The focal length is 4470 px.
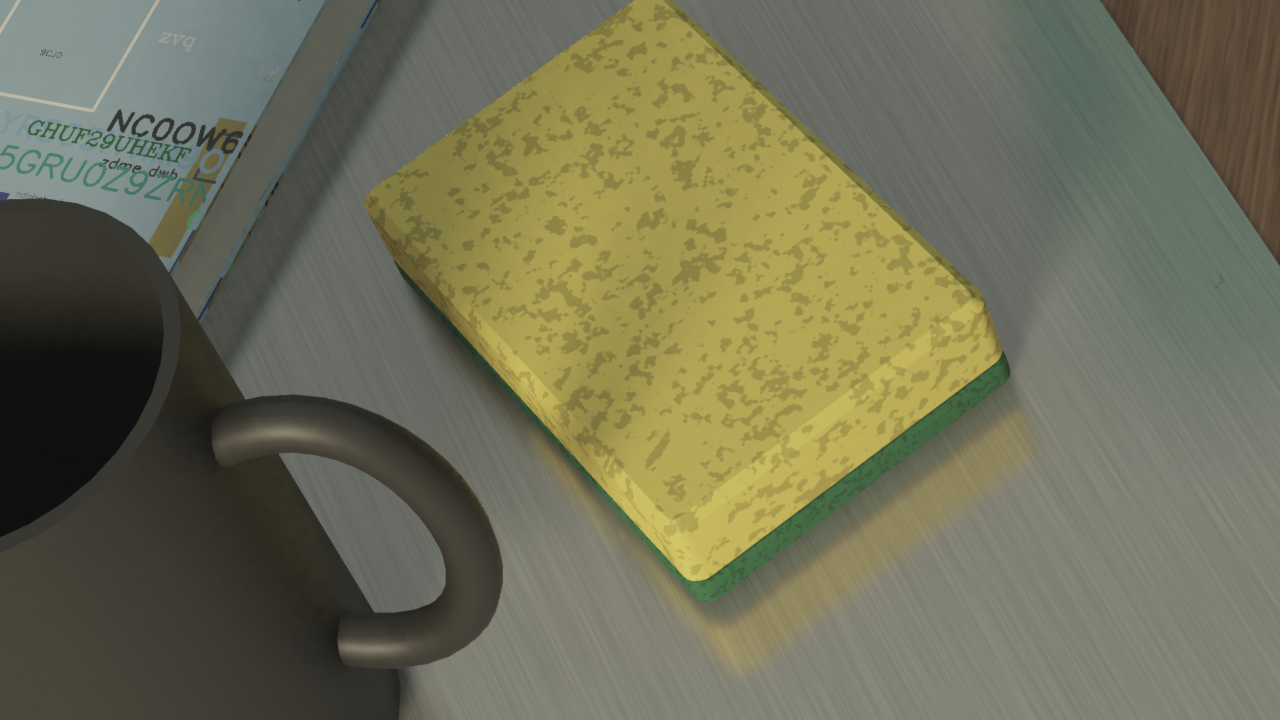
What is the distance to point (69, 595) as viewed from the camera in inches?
28.79

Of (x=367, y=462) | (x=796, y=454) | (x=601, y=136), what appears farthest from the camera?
(x=601, y=136)

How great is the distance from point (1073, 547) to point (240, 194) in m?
0.20

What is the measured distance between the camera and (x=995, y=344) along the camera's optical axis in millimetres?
815

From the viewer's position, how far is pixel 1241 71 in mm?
853

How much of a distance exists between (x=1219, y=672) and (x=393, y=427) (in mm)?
151

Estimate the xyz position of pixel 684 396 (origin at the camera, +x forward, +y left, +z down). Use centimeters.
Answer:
(81.1, -0.8, 0.7)

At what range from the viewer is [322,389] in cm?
87.0

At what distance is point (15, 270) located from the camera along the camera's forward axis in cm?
77.6

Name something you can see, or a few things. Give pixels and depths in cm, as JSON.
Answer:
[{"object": "mug", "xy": [188, 509], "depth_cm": 74.0}]

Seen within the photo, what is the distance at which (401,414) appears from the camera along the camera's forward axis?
86.1 cm

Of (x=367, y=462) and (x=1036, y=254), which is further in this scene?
(x=1036, y=254)

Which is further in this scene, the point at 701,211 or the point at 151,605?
the point at 701,211

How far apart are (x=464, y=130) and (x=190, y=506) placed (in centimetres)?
14.8

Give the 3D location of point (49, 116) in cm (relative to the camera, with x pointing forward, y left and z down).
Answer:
(91.1, 12.0, -5.0)

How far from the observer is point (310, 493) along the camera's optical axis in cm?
85.6

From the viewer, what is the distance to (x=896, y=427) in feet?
2.67

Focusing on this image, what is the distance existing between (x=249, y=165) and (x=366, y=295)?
0.04 m
